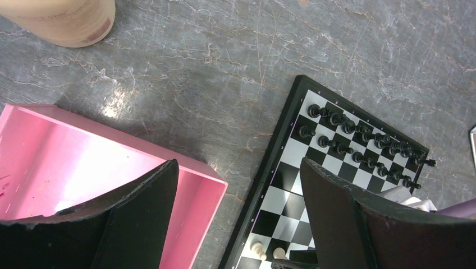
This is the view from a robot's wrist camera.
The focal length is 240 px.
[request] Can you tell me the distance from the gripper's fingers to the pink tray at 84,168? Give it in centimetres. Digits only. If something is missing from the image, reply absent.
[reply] 17.7
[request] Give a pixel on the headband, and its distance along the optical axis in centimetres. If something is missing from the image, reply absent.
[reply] absent
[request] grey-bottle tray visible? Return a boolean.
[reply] False
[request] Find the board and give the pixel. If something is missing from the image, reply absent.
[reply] 283,174
